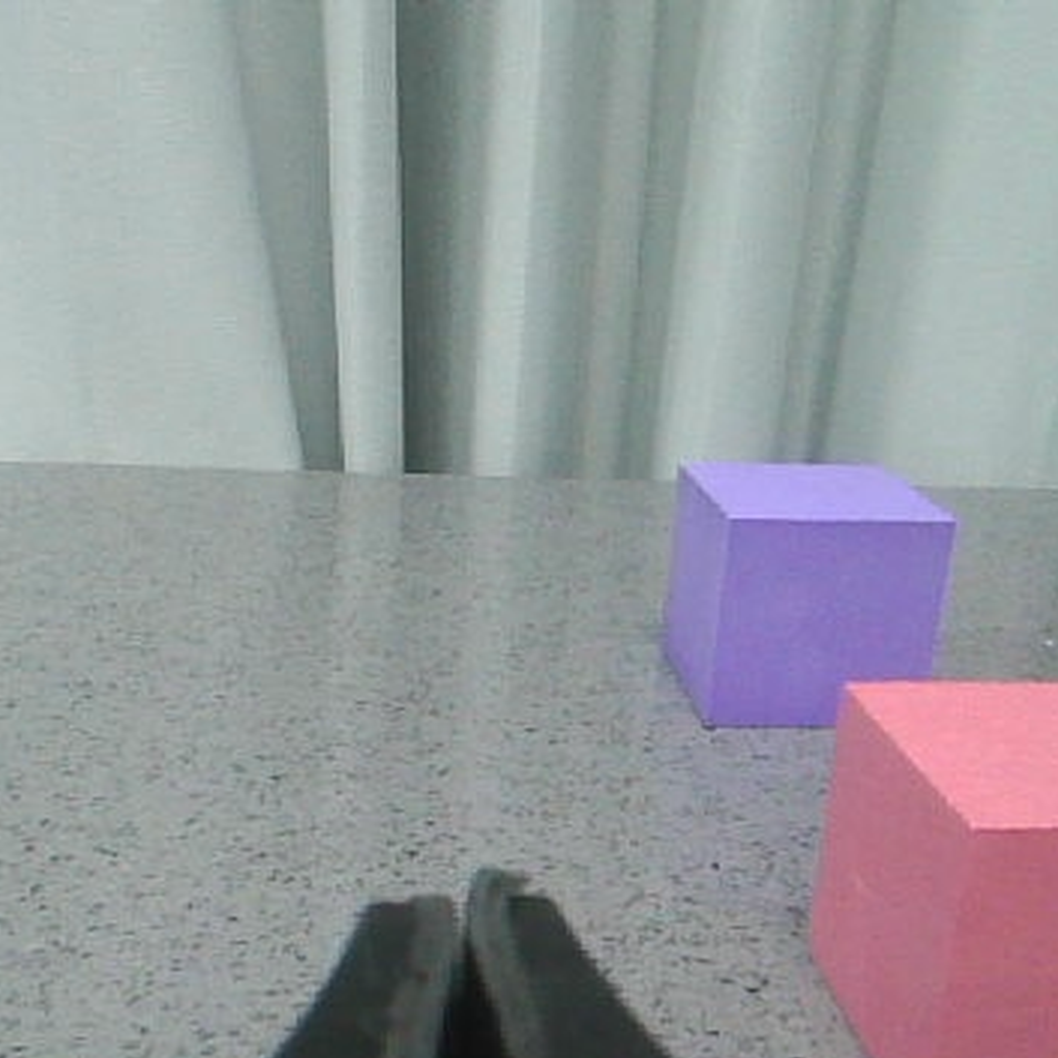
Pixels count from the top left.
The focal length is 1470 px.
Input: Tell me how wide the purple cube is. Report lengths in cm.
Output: 7.9
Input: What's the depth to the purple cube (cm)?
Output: 38.7
